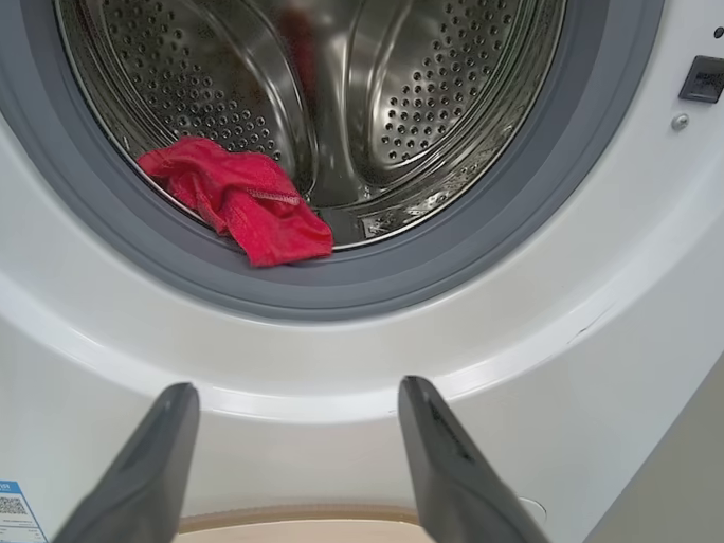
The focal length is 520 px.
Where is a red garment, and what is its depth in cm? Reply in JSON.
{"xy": [232, 186], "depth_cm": 35.6}
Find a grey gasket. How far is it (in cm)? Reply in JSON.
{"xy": [392, 274], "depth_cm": 31.3}
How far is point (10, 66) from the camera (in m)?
0.237
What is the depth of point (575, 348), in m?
0.329
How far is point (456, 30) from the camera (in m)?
0.525
